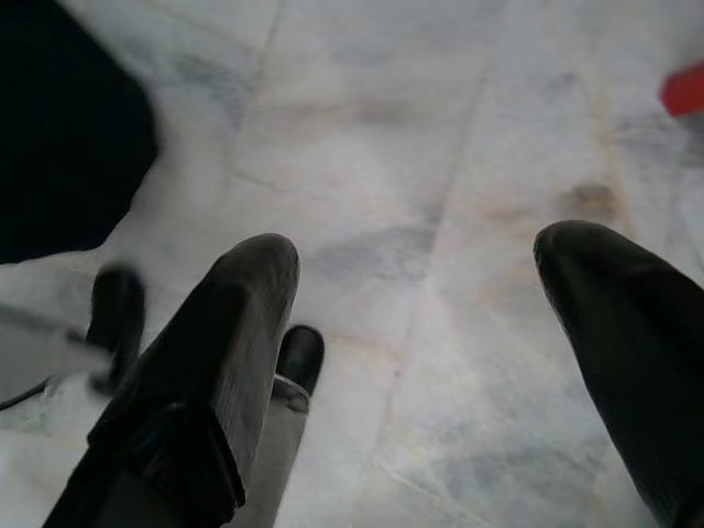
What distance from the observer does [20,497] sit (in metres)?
0.641

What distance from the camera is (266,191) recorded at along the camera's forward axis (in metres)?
0.643

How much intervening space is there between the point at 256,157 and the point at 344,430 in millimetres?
415

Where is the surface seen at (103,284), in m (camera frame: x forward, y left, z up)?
(0.615, 0.343, -0.038)

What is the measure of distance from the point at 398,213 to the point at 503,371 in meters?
0.278

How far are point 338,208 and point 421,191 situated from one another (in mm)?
124

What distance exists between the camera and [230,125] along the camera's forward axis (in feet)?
2.112

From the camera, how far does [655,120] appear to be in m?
0.666

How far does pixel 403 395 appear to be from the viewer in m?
0.648

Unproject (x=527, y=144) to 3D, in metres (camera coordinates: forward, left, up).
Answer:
(0.656, -0.259, 0.166)

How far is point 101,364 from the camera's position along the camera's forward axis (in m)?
0.548

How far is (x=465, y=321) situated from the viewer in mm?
652

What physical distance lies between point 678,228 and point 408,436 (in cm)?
50.8

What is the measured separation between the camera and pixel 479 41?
0.657 metres

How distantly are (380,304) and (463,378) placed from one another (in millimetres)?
165

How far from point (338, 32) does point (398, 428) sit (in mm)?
586

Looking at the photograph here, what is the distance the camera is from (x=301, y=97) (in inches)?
25.50

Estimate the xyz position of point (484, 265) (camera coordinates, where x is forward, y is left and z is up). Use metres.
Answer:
(0.653, -0.194, -0.012)
